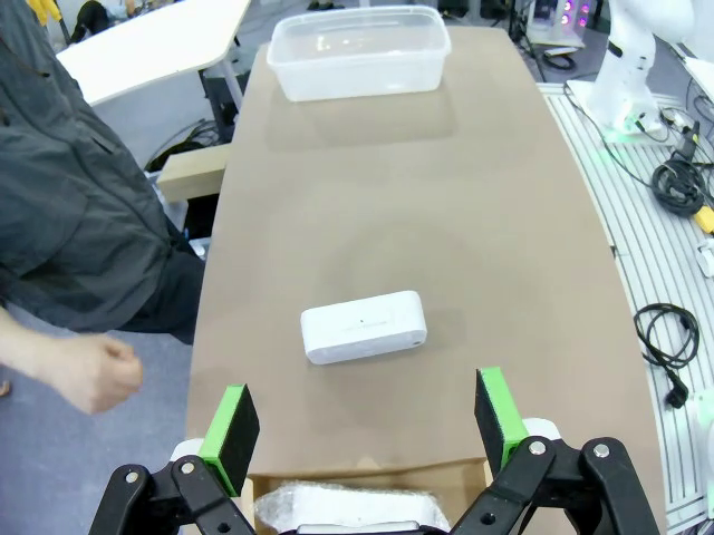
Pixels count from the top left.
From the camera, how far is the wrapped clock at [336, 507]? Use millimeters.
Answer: Somewhere near 330 millimeters.
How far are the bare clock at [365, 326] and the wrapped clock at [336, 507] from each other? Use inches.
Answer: Roughly 7.4 inches.
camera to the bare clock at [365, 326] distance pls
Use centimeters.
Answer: Its depth is about 42.6 centimeters.
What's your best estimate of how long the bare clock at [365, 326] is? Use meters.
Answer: I'd say 0.130 meters.
